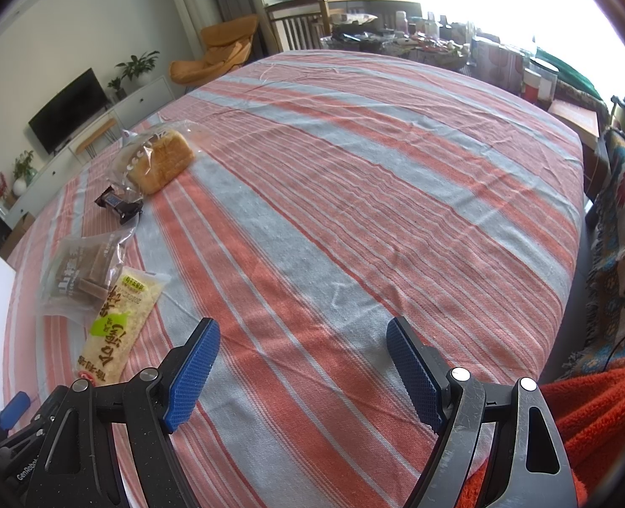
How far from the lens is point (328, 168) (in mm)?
206

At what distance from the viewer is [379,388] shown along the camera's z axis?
109 millimetres

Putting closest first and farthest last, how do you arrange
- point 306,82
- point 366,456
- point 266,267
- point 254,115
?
point 366,456, point 266,267, point 254,115, point 306,82

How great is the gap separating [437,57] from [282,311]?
69.5 cm

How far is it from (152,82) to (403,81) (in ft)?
8.976

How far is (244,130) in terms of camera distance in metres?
0.282

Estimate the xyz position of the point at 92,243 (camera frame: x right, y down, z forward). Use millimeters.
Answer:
(-199, -9, 173)

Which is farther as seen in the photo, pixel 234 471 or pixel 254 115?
pixel 254 115

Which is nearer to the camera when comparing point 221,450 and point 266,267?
point 221,450

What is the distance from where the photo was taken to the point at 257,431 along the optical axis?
0.104 meters

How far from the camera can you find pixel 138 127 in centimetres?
44.3

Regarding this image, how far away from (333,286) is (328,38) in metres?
0.937

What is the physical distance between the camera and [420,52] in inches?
18.81

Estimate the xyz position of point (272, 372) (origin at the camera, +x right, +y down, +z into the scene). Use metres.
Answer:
(-0.020, 0.060, 0.122)

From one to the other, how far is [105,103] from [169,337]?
2991 mm

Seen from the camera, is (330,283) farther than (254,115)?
No

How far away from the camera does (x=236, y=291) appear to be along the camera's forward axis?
0.154 meters

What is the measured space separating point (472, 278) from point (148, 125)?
591 mm

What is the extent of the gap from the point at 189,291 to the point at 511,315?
201 mm

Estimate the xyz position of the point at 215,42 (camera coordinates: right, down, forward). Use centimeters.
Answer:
(-86.5, -195.2, 167.7)

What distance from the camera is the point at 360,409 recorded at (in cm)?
10.5

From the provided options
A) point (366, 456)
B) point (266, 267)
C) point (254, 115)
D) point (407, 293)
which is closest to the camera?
point (366, 456)

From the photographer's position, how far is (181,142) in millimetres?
233
